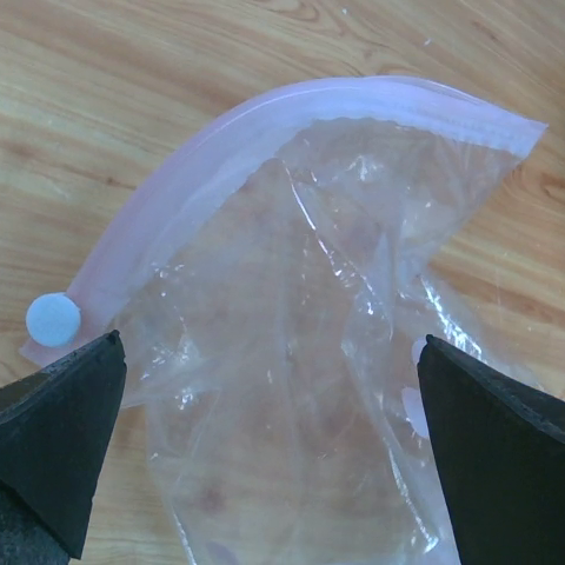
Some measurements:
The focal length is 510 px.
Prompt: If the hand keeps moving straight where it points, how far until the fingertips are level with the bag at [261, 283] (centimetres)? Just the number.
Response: 9

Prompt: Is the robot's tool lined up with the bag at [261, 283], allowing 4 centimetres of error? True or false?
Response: false

